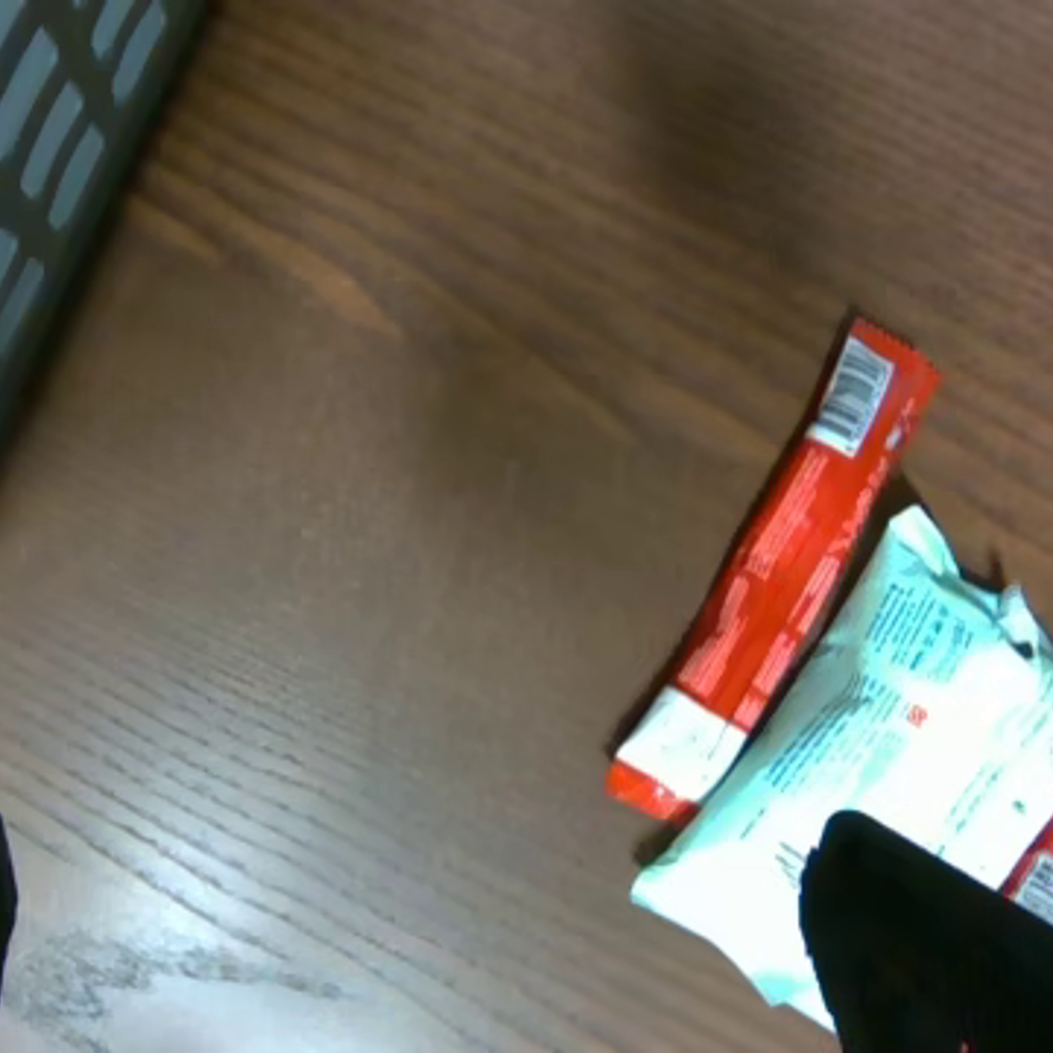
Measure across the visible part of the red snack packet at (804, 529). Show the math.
Actual span ≈ 15.5 cm
Edges: (649, 813), (906, 344)
Span in pixels = √((906 − 649)² + (813 − 344)²) = 535 px
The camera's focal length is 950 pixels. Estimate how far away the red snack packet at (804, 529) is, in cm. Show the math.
Depth = focal length × actual span ÷ span in pixels = 950 × 15.5 ÷ 535 = 27.5 cm
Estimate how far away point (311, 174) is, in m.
0.288
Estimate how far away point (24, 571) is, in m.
0.283
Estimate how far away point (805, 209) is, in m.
0.286
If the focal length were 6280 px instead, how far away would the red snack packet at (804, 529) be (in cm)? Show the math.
Depth = focal length × actual span ÷ span in pixels = 6280 × 15.5 ÷ 535 = 181.9 cm
